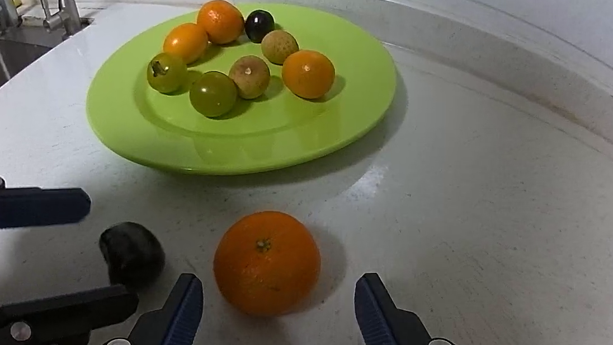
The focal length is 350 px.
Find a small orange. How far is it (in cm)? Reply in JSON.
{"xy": [268, 256], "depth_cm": 11.7}
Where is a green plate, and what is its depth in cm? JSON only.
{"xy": [147, 127], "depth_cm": 19.3}
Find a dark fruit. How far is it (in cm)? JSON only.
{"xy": [132, 251], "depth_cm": 12.8}
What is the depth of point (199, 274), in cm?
14.7
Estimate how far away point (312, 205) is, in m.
0.171
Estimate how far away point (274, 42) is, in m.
0.233
